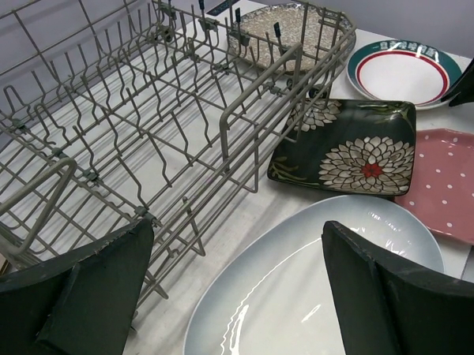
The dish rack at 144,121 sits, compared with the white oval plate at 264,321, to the left in the photo.
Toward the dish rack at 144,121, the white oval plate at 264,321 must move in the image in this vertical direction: up.
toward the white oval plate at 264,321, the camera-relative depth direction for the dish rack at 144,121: closer
